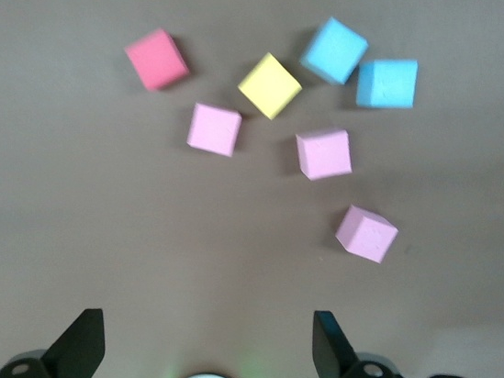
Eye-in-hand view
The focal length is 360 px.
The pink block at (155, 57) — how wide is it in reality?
Close to 6.2 centimeters.
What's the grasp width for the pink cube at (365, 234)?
I'd put it at 8.1 centimeters.
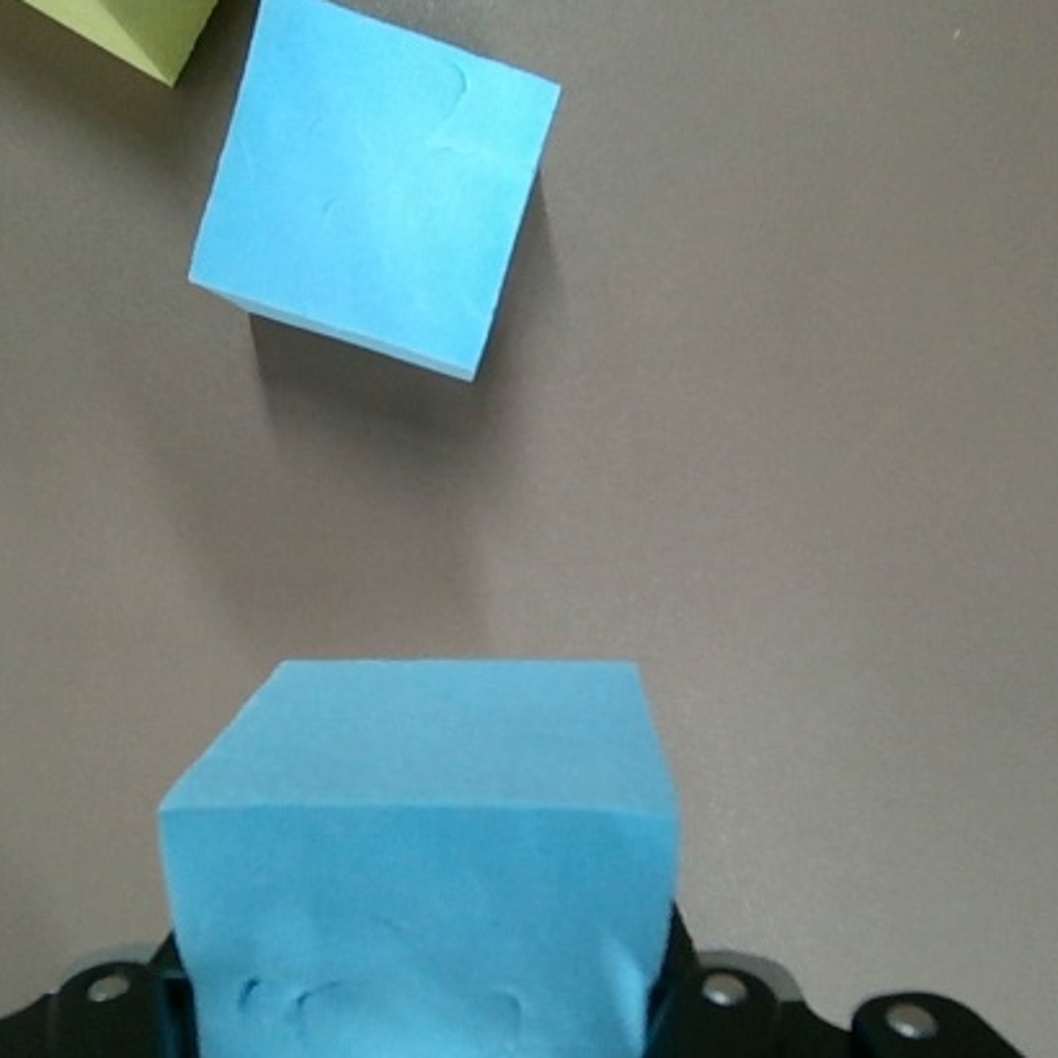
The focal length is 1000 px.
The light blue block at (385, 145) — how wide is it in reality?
Close to 6.0 centimeters.
